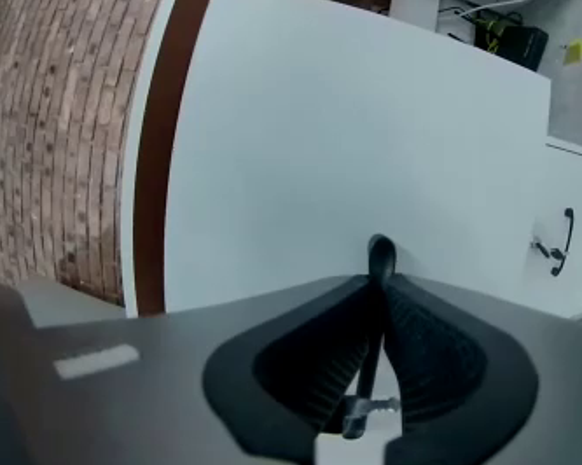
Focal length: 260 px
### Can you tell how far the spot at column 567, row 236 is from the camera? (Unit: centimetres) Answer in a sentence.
Seen from the camera, the spot at column 567, row 236 lies at a depth of 28.4 centimetres.

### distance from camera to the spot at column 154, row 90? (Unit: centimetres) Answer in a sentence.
The spot at column 154, row 90 is at a depth of 19.9 centimetres.

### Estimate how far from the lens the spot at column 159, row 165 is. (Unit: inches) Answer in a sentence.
From the viewpoint of this photo, the spot at column 159, row 165 is 9.8 inches away.

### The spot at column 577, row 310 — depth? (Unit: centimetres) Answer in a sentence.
The spot at column 577, row 310 lies at roughly 34.1 centimetres from the camera.

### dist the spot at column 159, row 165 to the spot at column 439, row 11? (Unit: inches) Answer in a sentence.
Taking depth into account, the spot at column 159, row 165 and the spot at column 439, row 11 are 32.7 inches apart.

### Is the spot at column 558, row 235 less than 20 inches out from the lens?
yes

